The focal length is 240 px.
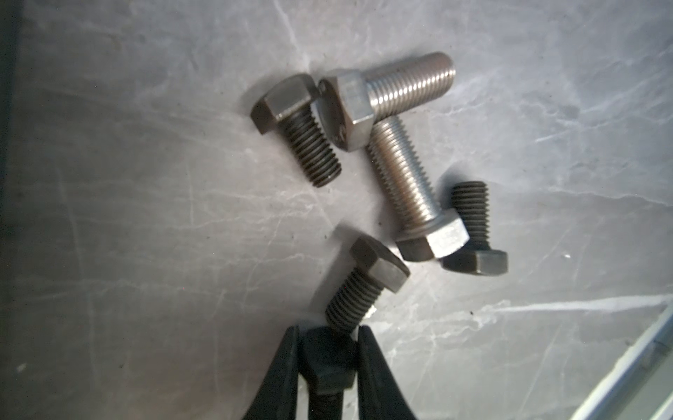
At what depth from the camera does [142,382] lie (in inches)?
3.58

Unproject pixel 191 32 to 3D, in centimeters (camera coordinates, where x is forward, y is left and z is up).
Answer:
(8.6, 5.0, 5.9)

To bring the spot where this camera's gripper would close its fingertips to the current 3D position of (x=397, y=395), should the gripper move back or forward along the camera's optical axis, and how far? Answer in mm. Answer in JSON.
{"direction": "back", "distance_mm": 35}

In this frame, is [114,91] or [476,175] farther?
[476,175]

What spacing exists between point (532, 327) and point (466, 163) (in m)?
0.084

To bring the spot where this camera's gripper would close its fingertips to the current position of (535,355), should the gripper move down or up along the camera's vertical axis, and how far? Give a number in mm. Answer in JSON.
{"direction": "down", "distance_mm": 19}

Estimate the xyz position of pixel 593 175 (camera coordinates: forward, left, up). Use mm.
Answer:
(115, -130, 14)

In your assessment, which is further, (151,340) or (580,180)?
(580,180)

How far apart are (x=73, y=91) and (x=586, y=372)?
0.835 ft

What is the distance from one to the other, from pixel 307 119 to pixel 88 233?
88 millimetres

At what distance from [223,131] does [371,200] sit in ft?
0.209

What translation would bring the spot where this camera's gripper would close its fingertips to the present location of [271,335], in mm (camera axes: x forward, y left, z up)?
(3, 23, 1)

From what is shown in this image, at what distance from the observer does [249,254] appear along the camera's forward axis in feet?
0.308

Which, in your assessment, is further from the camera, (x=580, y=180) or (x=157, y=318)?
(x=580, y=180)

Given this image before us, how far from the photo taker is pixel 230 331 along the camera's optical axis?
9.5cm

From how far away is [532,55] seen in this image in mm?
107

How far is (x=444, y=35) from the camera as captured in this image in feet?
0.328

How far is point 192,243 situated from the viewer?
0.297 feet

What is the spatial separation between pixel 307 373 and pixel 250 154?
78mm

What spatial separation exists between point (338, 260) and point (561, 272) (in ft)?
0.368

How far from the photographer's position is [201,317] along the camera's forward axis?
0.093 metres

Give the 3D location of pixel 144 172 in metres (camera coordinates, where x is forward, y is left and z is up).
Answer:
(0.087, 0.067, 0.011)

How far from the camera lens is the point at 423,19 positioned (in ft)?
0.322

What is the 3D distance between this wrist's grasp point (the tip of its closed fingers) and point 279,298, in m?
0.025

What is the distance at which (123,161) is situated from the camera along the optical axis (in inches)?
3.36
